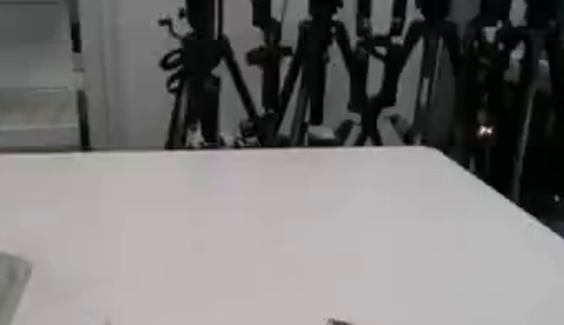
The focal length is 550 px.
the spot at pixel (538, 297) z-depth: 16.0 inches
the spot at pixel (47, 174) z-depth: 23.8 inches
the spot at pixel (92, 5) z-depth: 50.0 inches
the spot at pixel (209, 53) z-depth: 42.0 inches
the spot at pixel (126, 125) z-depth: 61.1 inches
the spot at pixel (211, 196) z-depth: 22.2 inches
